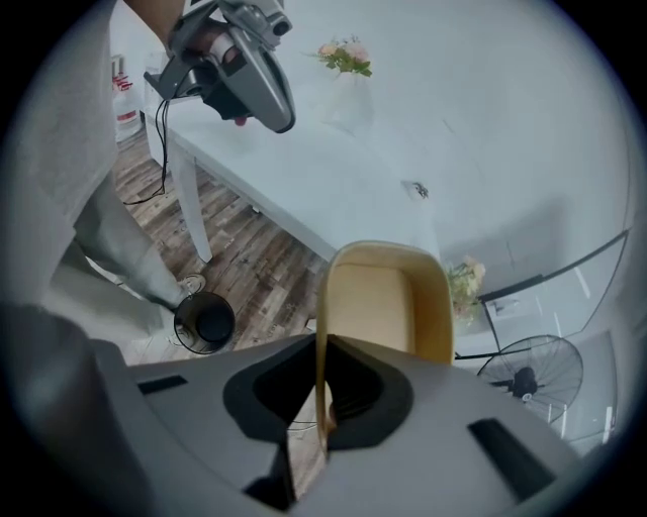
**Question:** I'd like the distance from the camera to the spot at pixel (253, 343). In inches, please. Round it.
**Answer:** roughly 28 inches

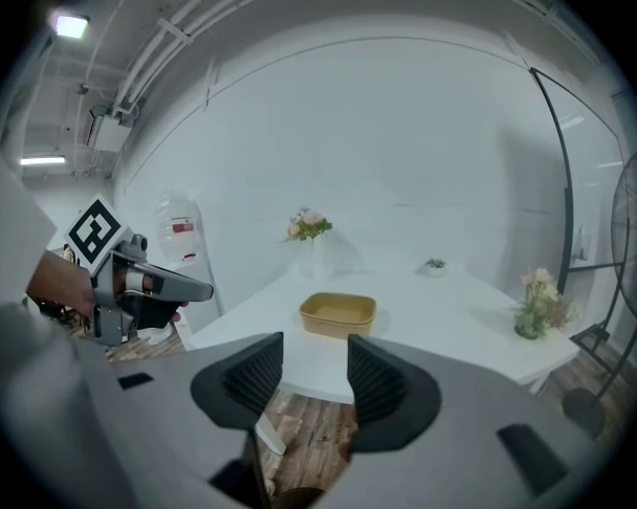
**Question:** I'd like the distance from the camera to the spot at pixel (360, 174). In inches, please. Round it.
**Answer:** roughly 26 inches

